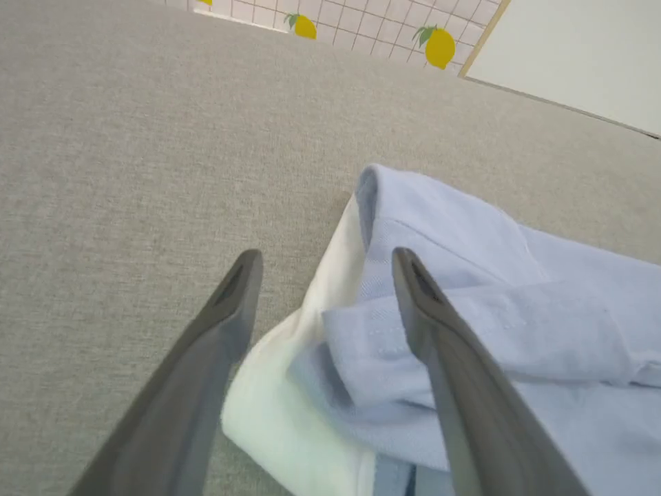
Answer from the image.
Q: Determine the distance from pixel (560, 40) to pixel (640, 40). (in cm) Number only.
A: 25.6
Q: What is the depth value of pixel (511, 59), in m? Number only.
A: 1.015
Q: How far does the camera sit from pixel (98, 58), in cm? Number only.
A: 22.9
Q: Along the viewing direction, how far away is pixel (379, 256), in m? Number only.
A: 0.157
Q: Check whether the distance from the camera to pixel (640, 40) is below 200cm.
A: yes
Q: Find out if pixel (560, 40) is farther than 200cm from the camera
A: no
